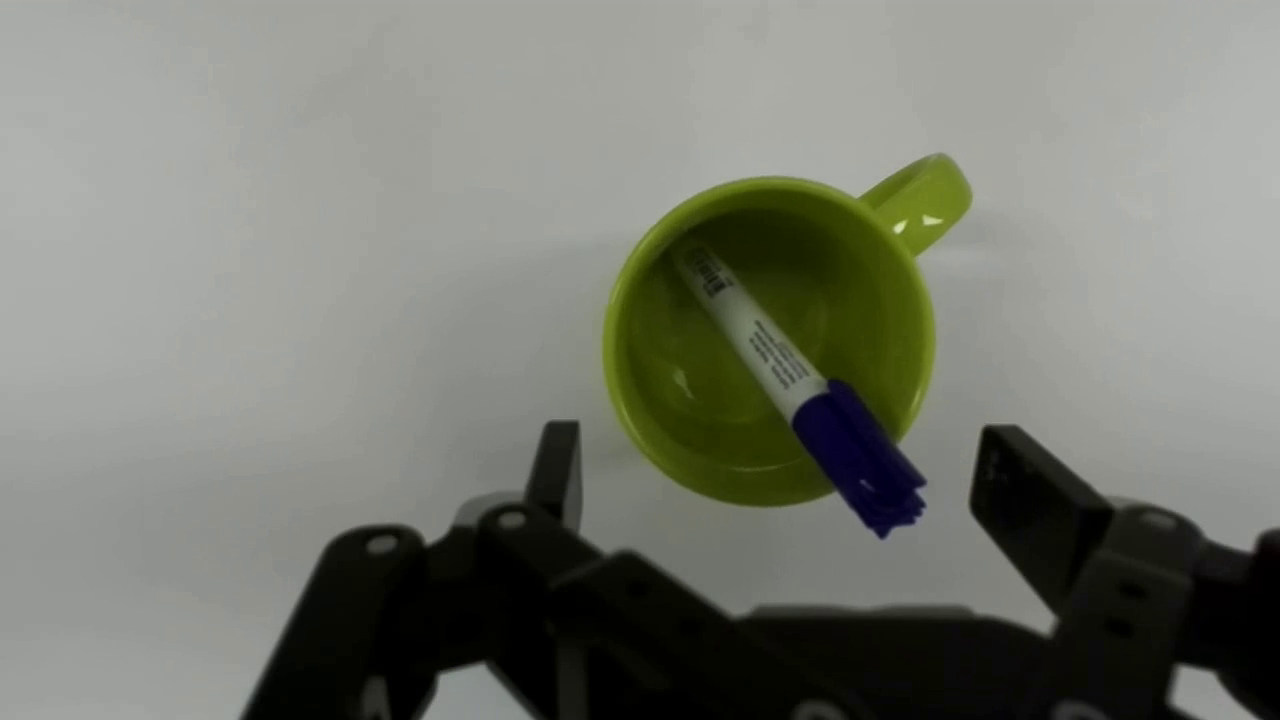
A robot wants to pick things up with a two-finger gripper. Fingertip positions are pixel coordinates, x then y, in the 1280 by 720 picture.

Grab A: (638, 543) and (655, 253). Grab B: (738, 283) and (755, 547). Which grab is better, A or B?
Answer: B

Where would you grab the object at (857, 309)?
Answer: [[588, 394], [787, 165]]

